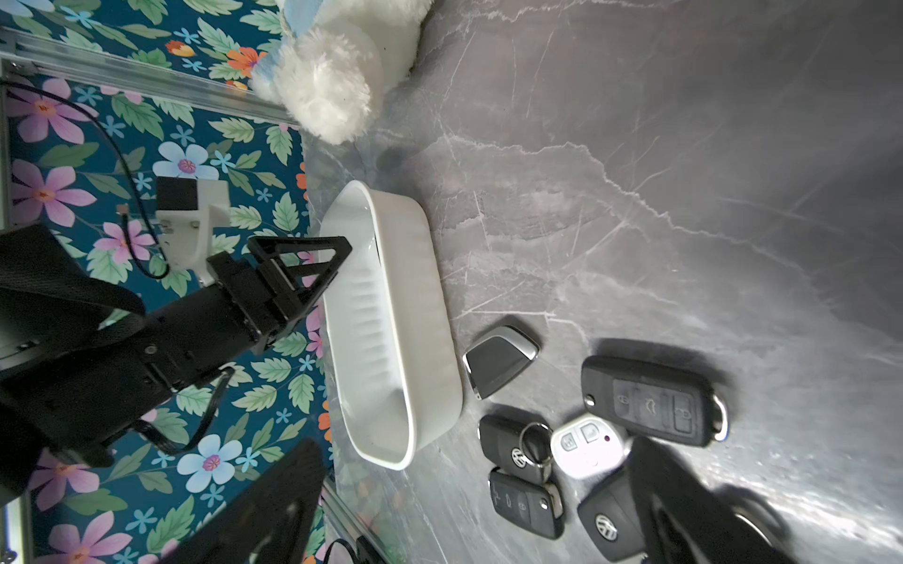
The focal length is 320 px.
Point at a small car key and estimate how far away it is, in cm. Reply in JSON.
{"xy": [663, 402], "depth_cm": 15.6}
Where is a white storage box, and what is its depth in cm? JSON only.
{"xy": [415, 374], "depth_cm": 25.0}
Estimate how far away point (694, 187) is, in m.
0.153
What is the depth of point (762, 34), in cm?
13.2
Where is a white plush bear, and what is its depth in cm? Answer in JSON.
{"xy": [346, 53], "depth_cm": 20.7}
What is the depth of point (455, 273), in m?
0.290
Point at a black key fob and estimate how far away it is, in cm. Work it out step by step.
Location: (528, 504)
Opposite edges: (490, 494), (562, 514)
Span in pixels = sqrt((562 - 490)**2 + (514 - 494)**2) = 75 px
Actual span ~ 5.8 cm
Distance from the camera = focal length * actual span / span in pixels = 320 * 5.8 / 75 = 24.7 cm
